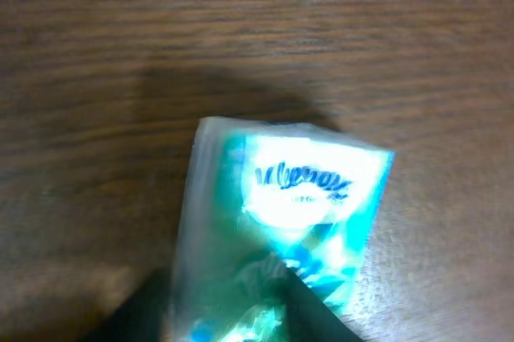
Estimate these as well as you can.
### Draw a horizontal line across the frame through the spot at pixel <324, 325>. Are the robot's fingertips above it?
Yes.

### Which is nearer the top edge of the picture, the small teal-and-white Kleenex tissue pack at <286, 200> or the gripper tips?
The small teal-and-white Kleenex tissue pack at <286, 200>.

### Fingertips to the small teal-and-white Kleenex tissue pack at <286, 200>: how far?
36 mm.

